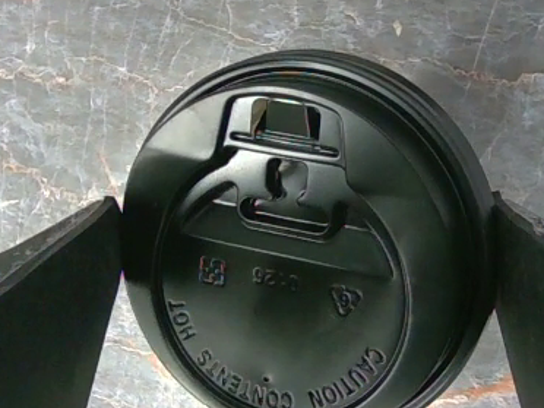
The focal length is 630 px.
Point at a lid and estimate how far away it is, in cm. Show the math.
Position in the image: (309, 263)
Endpoints: (123, 244), (486, 244)
Span in pixels = 486 - 123 = 363 px
True span ≈ 8.1 cm
Distance = focal length · true span / span in pixels = 630 · 8.1 / 363 = 14.1 cm
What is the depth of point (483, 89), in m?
0.24
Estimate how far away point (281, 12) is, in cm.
26.5
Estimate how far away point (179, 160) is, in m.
0.14
